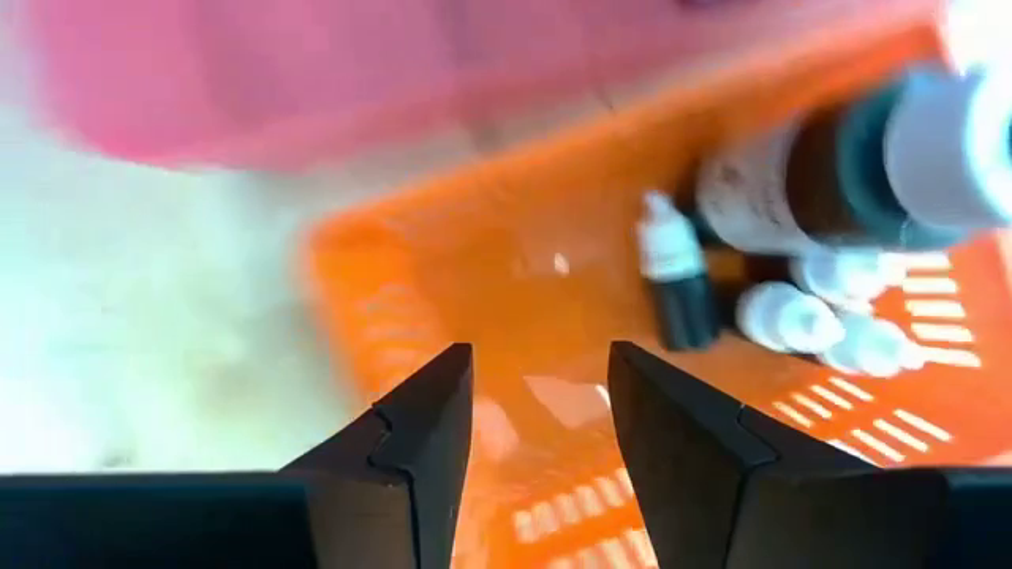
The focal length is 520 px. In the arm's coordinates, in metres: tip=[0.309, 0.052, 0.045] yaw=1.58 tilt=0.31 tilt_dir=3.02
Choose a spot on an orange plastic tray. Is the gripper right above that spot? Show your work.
Orange plastic tray: pixel (475, 301)
Spot straight below the gripper: (529, 330)
Offset right in the picture: about -0.017 m
Offset up in the picture: about 0.009 m
Picture right, in the arm's axes = (cos(yaw), sin(yaw)) = (cos(1.58), sin(1.58)) = (-0.009, 1.000)
Picture up, in the arm's axes = (-sin(yaw), cos(yaw)) = (-1.000, -0.009)
Move = offset right * picture right + offset up * picture up = -0.017 * (-0.009, 1.000) + 0.009 * (-1.000, -0.009) = (-0.009, -0.017) m
Goal = tip + move = (0.309, 0.052) + (-0.009, -0.017) = (0.300, 0.035) m
Length of the move = sqrt((-0.009)^2 + (-0.017)^2) = 0.019 m
Lined up (within 0.02 m)? 0.019 < 0.02, so yes
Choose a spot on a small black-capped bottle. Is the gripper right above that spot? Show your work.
Small black-capped bottle: pixel (672, 283)
Spot straight below the gripper: (529, 330)
Offset right in the picture: about 0.041 m
Offset up in the picture: about 0.016 m
Picture right, in the arm's axes = (cos(yaw), sin(yaw)) = (cos(1.58), sin(1.58)) = (-0.009, 1.000)
Picture up, in the arm's axes = (-sin(yaw), cos(yaw)) = (-1.000, -0.009)
Move = offset right * picture right + offset up * picture up = 0.041 * (-0.009, 1.000) + 0.016 * (-1.000, -0.009) = (-0.016, 0.041) m
Goal = tip + move = (0.309, 0.052) + (-0.016, 0.041) = (0.293, 0.093) m
Length of the move = sqrt((-0.016)^2 + 0.041^2) = 0.044 m
Lined up (within 0.02 m)? 0.044 >= 0.02, so no
